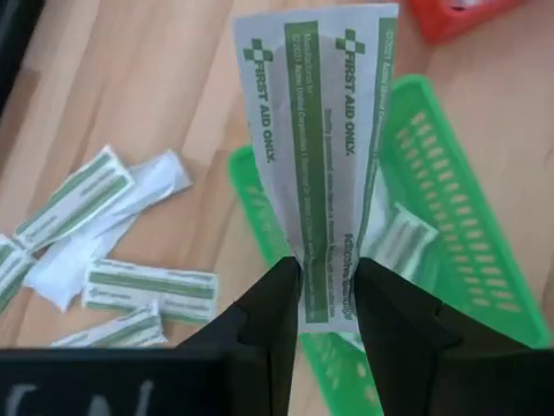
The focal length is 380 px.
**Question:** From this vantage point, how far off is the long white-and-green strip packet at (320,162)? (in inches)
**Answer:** 3.3 in

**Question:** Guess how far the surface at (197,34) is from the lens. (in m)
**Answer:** 0.257 m

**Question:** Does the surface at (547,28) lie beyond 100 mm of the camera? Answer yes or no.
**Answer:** yes

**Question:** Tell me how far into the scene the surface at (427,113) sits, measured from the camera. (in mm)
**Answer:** 190 mm

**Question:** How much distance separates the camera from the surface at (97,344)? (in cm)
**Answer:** 24.8 cm

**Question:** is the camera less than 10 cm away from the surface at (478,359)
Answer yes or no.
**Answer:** yes

